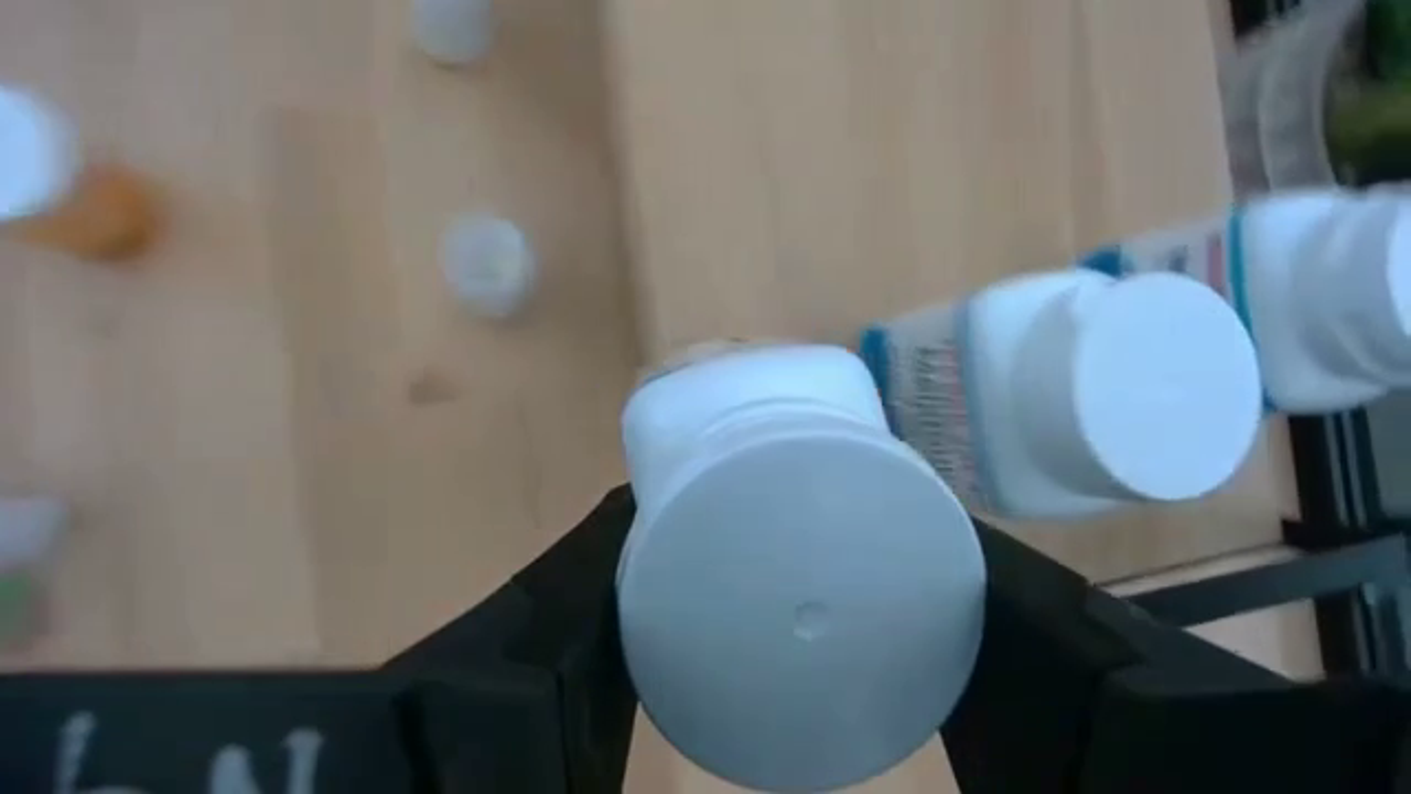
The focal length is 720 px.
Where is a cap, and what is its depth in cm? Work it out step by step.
Position in the image: (1138, 393)
Edges: (1013, 387), (1259, 387)
Size in the image = 1259 - 1013 = 246 px
Real size ≈ 4.2 cm
Depth = focal length × real size / size in the image = 720 × 4.2 / 246 = 12.3 cm
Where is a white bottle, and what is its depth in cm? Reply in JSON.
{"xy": [1070, 384], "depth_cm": 11.9}
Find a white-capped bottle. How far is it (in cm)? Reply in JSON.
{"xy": [1301, 254], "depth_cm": 14.7}
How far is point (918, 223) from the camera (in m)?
0.204
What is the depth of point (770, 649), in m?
0.072
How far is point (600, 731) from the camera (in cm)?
7.4
